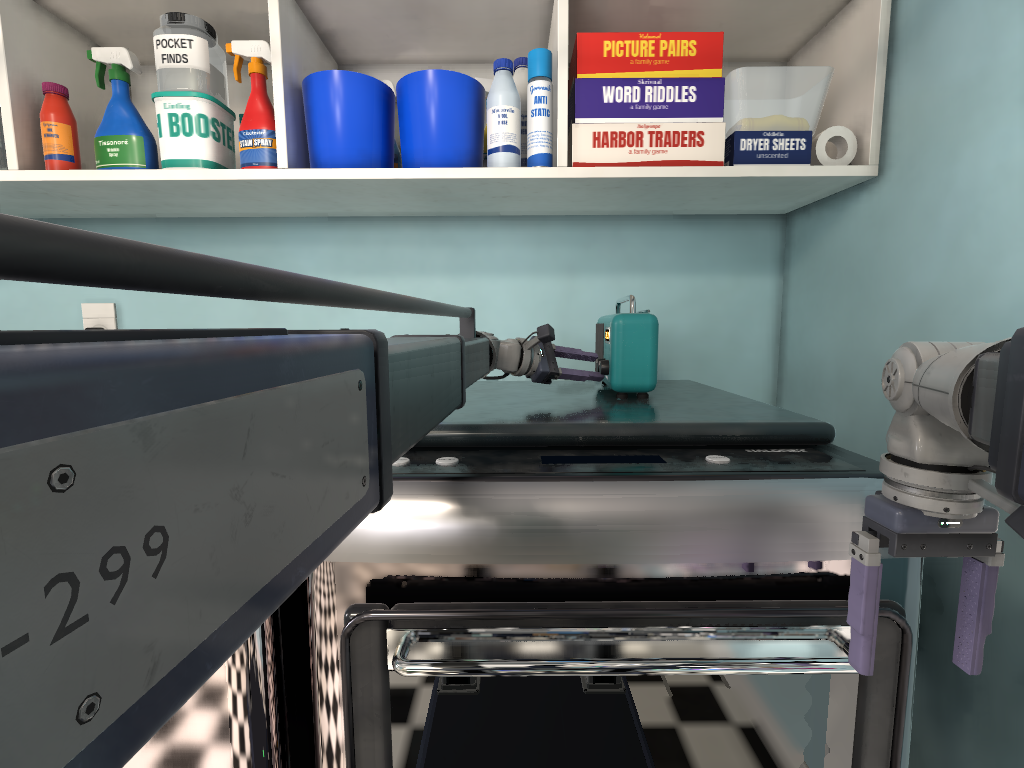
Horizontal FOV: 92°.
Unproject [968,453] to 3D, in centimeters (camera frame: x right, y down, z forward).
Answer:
(34.3, 5.2, 36.9)

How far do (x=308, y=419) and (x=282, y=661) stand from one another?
0.548 m

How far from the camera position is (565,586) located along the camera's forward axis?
1.687 ft

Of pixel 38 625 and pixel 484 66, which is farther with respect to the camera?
pixel 484 66

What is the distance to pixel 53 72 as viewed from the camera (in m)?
0.998

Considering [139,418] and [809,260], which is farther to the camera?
[809,260]

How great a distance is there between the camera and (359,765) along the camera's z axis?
0.500 metres

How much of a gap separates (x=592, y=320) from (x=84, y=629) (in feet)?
4.077

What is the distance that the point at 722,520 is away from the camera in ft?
1.688

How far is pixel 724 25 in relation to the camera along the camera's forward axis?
1.050 metres

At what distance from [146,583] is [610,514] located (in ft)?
1.515

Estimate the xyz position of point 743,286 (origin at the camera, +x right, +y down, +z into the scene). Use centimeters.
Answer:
(59.7, -25.1, 126.8)

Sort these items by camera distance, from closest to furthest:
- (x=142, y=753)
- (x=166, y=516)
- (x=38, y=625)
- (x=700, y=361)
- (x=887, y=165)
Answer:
(x=38, y=625) → (x=166, y=516) → (x=142, y=753) → (x=887, y=165) → (x=700, y=361)

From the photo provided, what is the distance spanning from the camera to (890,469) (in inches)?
15.85

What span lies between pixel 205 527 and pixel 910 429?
1.555ft

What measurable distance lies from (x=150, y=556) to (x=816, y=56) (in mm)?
1445

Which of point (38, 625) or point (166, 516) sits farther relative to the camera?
point (166, 516)

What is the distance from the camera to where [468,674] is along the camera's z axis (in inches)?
17.84

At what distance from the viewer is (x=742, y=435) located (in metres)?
0.667

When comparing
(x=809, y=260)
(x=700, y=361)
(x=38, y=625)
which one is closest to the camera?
(x=38, y=625)

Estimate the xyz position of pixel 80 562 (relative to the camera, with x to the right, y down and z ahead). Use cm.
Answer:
(-7.5, 3.1, 8.5)

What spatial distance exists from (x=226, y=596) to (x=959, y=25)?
1.174 m

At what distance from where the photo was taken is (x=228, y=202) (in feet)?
3.601
